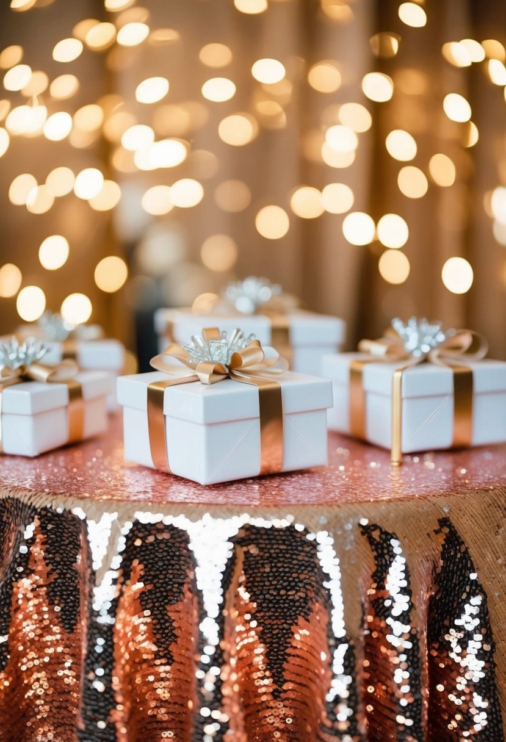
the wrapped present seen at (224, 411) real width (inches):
4
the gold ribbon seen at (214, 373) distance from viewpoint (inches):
33
